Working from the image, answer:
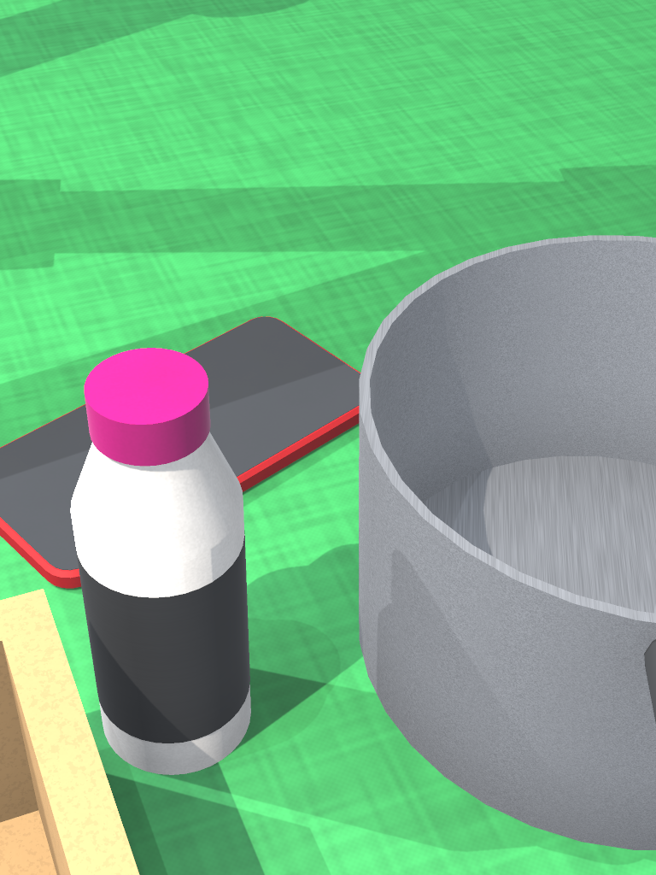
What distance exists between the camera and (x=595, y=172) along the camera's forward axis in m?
0.664

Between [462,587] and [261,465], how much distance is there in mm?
159

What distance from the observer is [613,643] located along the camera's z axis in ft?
1.060

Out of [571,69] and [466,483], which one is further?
[571,69]

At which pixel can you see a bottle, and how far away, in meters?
(162, 566), 0.338 meters

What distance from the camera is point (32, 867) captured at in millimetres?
367

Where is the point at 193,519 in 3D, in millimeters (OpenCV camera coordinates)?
(-33, 20, 337)

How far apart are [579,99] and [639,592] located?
1.187 ft

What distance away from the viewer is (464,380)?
0.457 meters

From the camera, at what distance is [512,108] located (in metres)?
0.713

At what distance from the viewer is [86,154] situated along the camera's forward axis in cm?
67.0

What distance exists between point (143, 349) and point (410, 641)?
0.111 metres

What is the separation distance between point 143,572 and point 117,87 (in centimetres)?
45.0

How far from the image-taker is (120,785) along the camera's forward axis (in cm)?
39.1

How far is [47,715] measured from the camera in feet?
1.040

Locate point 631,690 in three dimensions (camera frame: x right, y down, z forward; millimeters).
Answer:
(74, 62, 332)

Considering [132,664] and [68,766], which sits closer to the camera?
[68,766]
